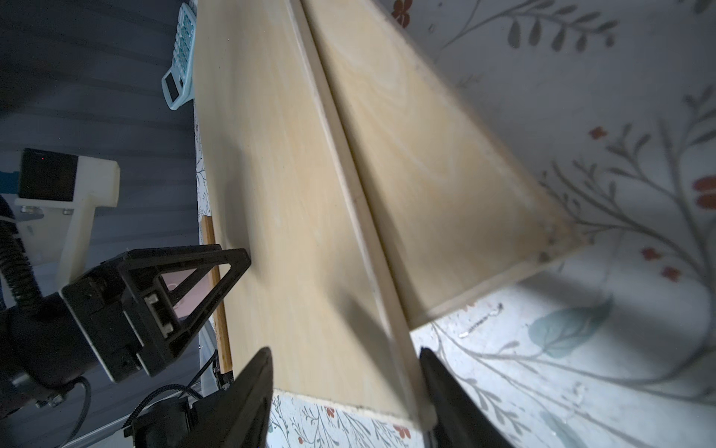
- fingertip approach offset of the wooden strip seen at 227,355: 132 mm
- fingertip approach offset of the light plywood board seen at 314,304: 28 mm
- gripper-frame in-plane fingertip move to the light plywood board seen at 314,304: left: 16 mm; up: 1 mm
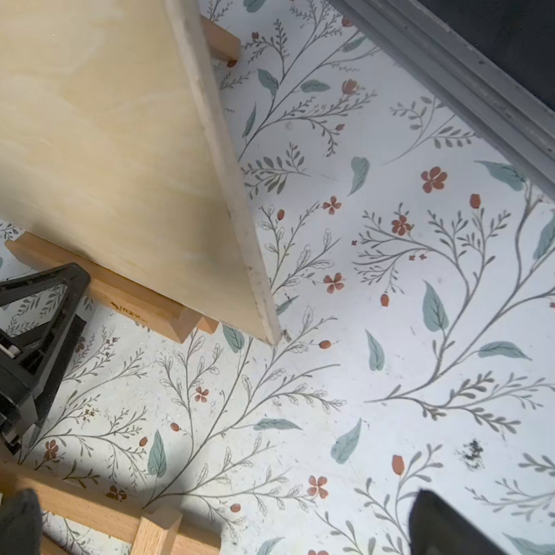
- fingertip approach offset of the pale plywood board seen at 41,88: 87 mm
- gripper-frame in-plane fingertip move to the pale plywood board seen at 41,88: left: 68 mm; up: 92 mm
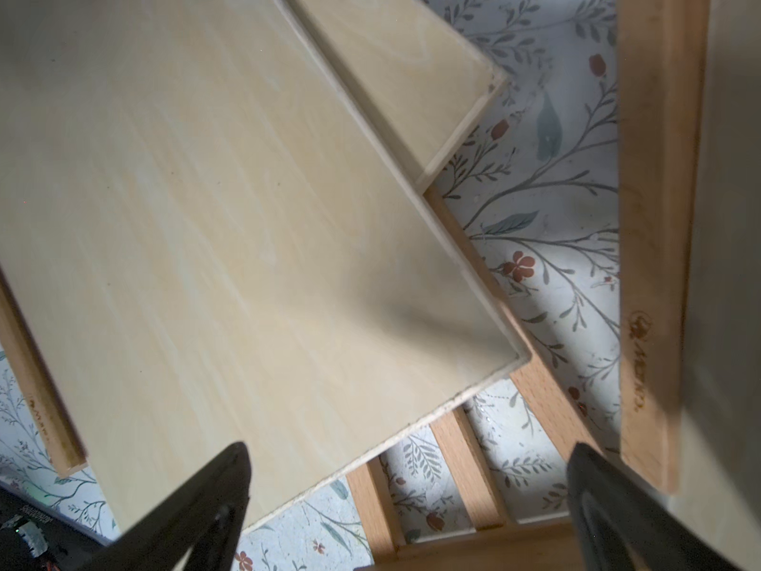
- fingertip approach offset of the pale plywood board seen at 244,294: 68 mm
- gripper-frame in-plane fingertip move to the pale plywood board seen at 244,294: left: 80 mm; up: 16 mm
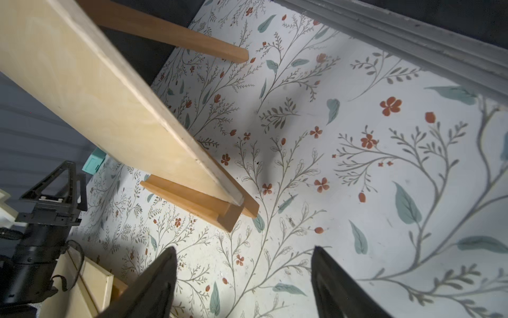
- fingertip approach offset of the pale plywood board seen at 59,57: 51 mm
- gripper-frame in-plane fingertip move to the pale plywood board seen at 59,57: left: 108 mm; up: 89 mm
